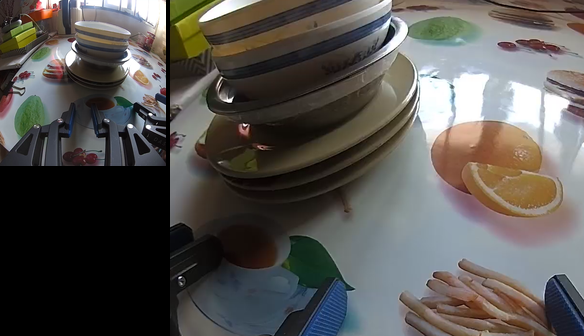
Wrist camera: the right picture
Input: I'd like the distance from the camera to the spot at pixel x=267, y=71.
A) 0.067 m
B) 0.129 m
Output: B
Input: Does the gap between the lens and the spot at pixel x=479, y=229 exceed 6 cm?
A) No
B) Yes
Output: B
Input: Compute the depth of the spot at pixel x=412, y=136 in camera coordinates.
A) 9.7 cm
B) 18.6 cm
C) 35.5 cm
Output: B
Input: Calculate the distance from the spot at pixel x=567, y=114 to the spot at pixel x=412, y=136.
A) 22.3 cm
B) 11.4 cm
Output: B
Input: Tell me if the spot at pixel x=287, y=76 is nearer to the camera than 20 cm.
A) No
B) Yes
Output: B
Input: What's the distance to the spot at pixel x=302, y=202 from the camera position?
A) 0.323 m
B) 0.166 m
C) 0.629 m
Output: B
